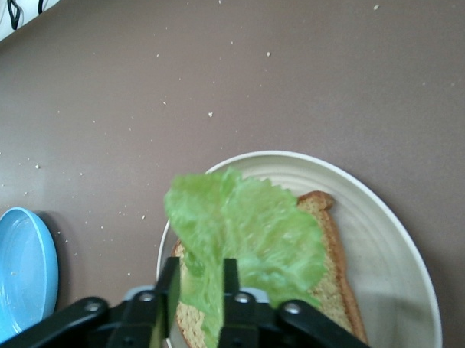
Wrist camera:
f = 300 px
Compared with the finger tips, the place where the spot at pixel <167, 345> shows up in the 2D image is lower.
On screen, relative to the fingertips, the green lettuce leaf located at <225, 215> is higher.
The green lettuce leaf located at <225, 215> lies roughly 4 cm from the fingertips.
